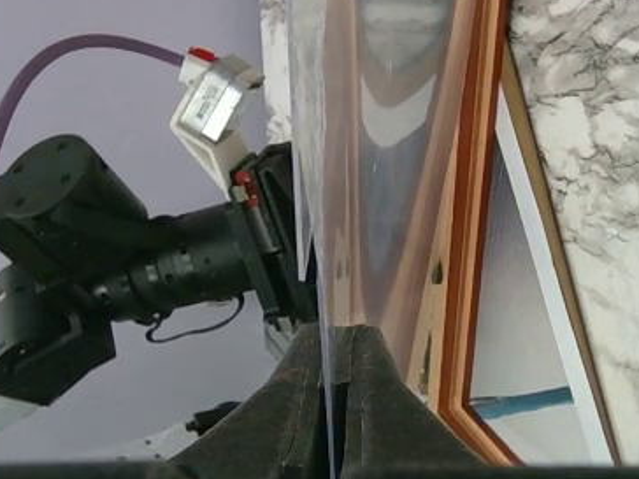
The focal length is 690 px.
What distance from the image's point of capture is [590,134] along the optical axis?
12.16 inches

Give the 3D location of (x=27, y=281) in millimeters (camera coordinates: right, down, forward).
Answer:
(-172, 25, 421)

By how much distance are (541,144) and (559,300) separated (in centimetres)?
8.0

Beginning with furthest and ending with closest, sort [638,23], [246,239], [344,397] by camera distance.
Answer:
[246,239]
[638,23]
[344,397]

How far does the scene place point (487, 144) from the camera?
37.2 cm

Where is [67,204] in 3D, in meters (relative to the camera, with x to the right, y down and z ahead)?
(-0.129, -0.018, 0.364)

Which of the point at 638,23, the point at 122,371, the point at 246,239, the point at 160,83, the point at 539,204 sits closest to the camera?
the point at 638,23

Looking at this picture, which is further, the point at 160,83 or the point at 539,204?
the point at 160,83

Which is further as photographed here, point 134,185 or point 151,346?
point 151,346

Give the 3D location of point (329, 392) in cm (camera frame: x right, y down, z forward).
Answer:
(0.2, 2.2, 10.1)

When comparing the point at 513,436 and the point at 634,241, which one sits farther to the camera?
the point at 513,436

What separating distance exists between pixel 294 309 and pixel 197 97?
0.13 meters

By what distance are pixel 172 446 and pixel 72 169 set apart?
1.082ft

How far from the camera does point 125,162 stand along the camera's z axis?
841 mm

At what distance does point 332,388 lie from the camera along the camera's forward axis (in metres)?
0.10

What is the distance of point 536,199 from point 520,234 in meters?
0.03

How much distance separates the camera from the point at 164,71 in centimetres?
83.2

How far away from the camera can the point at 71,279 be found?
40.8 cm

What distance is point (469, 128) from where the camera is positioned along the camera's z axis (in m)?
0.38

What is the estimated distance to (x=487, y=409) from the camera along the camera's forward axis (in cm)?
42.0

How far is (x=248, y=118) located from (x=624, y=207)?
0.64 m

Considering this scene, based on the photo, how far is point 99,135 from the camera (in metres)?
0.82

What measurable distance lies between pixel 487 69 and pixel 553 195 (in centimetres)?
7.7
